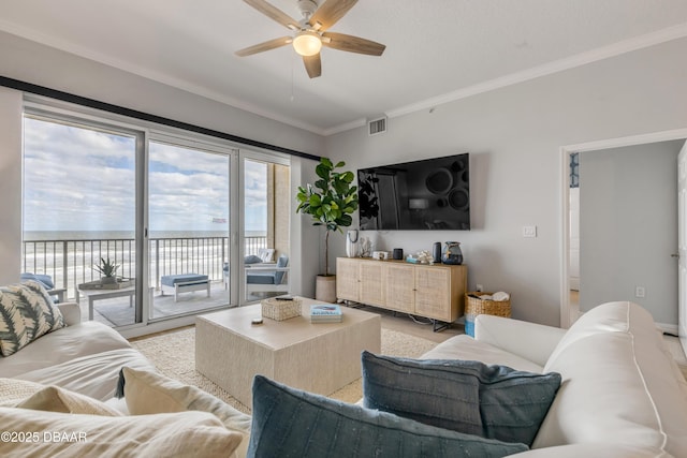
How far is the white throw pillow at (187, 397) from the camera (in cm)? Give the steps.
Edges: (118, 381), (249, 437)
Actual span ≈ 32.8 cm
Span in the image = √((249 - 118)² + (437 - 381)²) = 142 px
Focal length ≈ 310 px
Depth = focal length × actual span / span in the image = 310 × 32.8 / 142 = 71.6 cm
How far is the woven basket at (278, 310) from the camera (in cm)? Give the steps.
Edges: (260, 310), (302, 308)
Actual span ≈ 30.9 cm
Span in the image = √((302 - 260)² + (310 - 308)²) = 42 px
Depth = focal length × actual span / span in the image = 310 × 30.9 / 42 = 228.1 cm
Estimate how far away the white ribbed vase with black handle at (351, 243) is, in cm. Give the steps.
Edges: (353, 229), (351, 257)
Actual span ≈ 39.2 cm
Span in the image = √((353 - 351)² + (257 - 229)²) = 28 px
Depth = focal length × actual span / span in the image = 310 × 39.2 / 28 = 434.0 cm
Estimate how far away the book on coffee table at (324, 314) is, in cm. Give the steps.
Edges: (309, 314), (342, 313)
Actual span ≈ 23.8 cm
Span in the image = √((342 - 309)² + (314 - 313)²) = 33 px
Depth = focal length × actual span / span in the image = 310 × 23.8 / 33 = 223.6 cm
